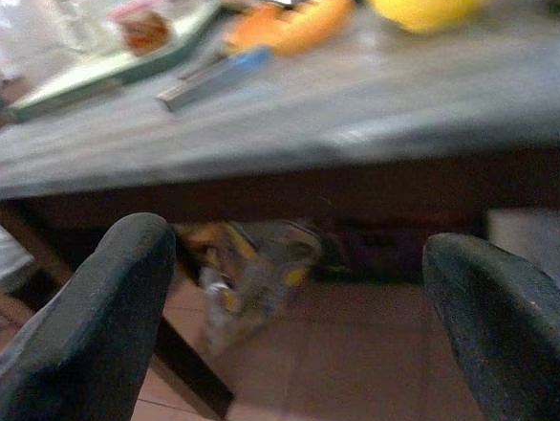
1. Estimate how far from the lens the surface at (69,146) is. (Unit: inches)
about 14.0in
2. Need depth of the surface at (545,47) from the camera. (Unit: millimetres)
about 205mm
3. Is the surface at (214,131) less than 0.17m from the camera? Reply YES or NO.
NO
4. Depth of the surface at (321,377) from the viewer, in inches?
about 33.9in
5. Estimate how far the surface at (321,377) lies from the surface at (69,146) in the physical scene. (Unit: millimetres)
about 725mm
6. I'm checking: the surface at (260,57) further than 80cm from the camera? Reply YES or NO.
NO
